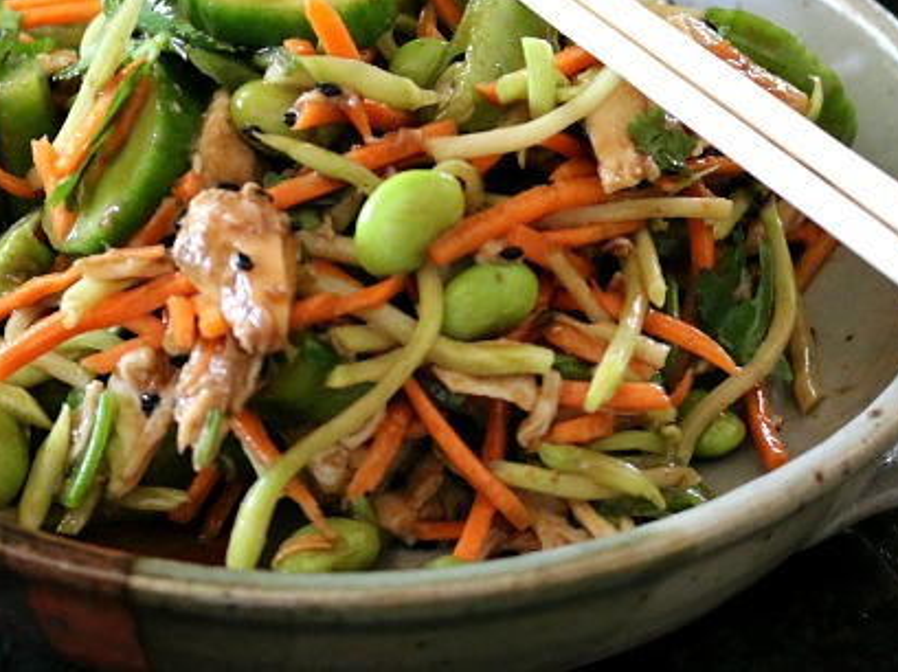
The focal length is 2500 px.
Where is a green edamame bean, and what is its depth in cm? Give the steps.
Pixel: (332, 556)
Opposite edges: (273, 558), (380, 539)
Apparent span = √((380 - 273)² + (558 - 539)²) = 109 px
Real span ≈ 1.8 cm
Distance from the camera = focal length · real span / apparent span = 2500 · 1.8 / 109 = 41.3 cm
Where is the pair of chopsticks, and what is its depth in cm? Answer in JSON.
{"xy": [736, 117], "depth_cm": 42.3}
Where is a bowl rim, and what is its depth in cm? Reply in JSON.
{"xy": [295, 591], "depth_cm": 37.5}
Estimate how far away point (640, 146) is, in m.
0.44
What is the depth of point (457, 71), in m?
0.45
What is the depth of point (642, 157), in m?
0.44
